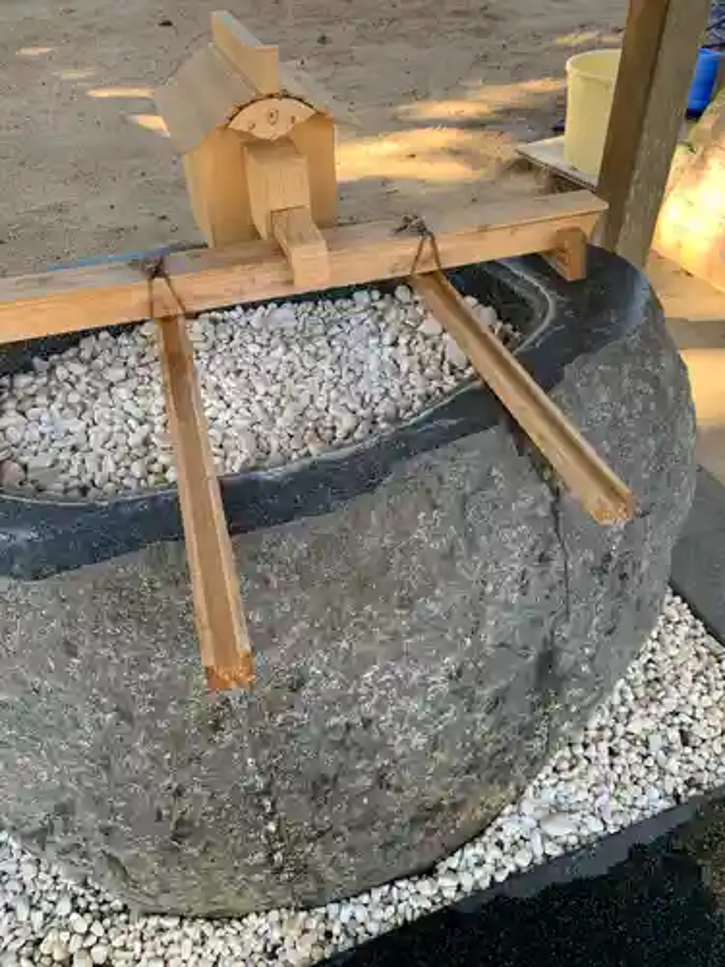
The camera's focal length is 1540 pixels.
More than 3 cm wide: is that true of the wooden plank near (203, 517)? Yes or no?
Yes
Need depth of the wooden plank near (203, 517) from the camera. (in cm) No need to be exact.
176 cm
